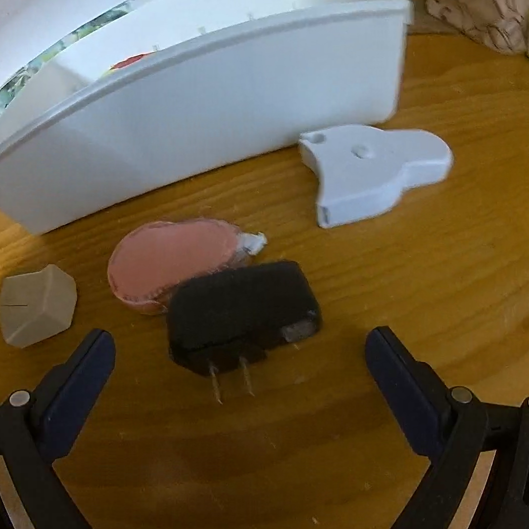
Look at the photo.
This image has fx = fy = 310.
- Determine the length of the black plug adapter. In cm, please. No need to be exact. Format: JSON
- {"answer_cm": 6}
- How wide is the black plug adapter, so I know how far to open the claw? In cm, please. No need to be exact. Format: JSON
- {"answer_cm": 4}
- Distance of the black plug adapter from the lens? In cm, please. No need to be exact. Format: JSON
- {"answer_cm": 11}
